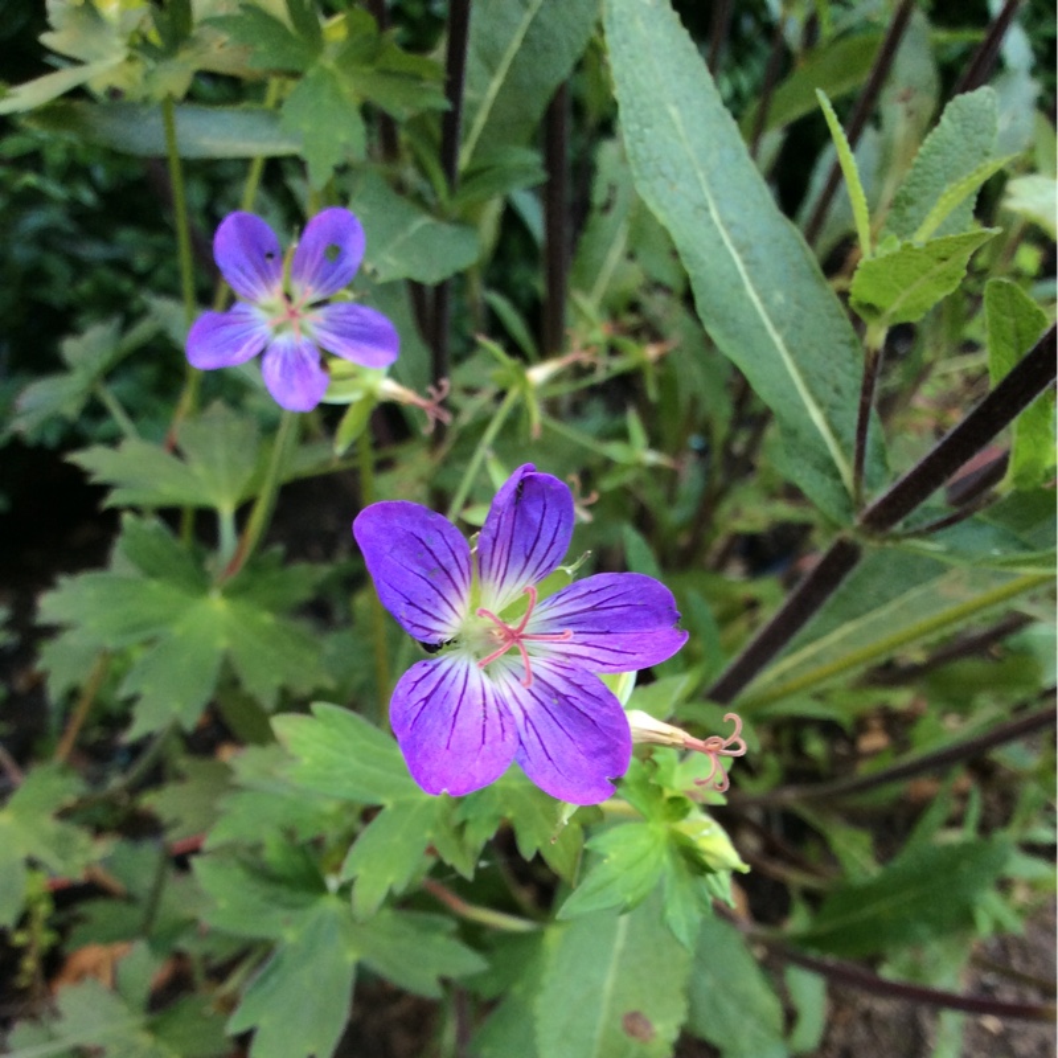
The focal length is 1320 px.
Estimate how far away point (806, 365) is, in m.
0.163
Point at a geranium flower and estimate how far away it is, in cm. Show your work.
Pixel: (512, 644)
Endpoints: (417, 504), (599, 800)
Size in pixels = sqrt((599 - 417)^2 + (800 - 504)^2) = 347 px
Real size: about 3.5 cm
Depth = focal length * real size / size in pixels = 1320 * 3.5 / 347 = 13.3 cm
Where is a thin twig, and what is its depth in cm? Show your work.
Pixel: (907, 989)
Endpoints: (754, 939), (1053, 1018)
Size in pixels = sqrt((1053 - 754)^2 + (1018 - 939)^2) = 309 px
Real size: about 4.6 cm
Depth = focal length * real size / size in pixels = 1320 * 4.6 / 309 = 19.7 cm
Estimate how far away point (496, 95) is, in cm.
17.4
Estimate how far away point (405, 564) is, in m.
0.127
